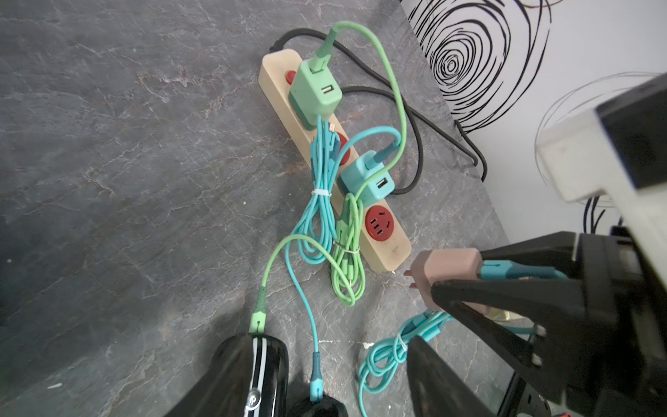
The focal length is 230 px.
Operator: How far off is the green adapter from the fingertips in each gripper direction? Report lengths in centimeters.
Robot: Left by 1.2 centimetres, up by 8.1 centimetres and forward by 15.3 centimetres.
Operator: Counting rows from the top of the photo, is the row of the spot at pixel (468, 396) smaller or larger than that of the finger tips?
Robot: Larger.
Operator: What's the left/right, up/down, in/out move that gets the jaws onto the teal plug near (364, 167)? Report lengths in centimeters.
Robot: Right by 2.9 centimetres, up by 2.8 centimetres and forward by 13.3 centimetres.
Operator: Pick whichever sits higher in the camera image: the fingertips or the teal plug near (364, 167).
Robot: The teal plug near (364, 167).
